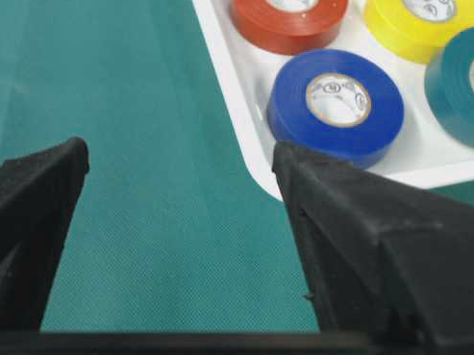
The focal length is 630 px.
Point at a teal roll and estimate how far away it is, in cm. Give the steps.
Location: (466, 75)
Edge pixels: (465, 30), (465, 143)
Size in pixels = 143 - 30 = 113 px
Real size ~ 6.6 cm
Distance from the camera = focal length * real size / size in pixels = 630 * 6.6 / 113 = 36.8 cm
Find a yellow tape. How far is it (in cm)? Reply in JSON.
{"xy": [420, 4], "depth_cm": 40.1}
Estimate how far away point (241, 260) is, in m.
0.313
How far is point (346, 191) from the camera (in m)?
0.111
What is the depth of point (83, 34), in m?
0.395
